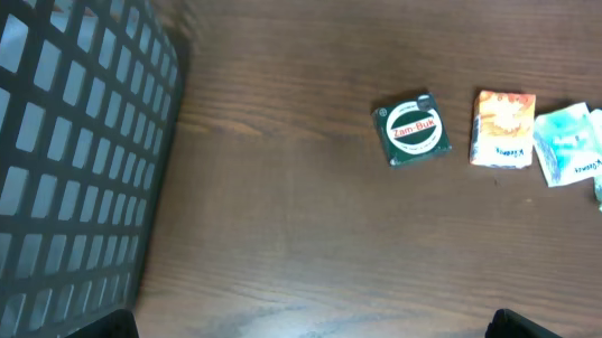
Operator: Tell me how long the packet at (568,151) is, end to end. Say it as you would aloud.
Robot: Seven centimetres
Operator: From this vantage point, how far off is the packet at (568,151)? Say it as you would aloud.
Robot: Thirty-five centimetres
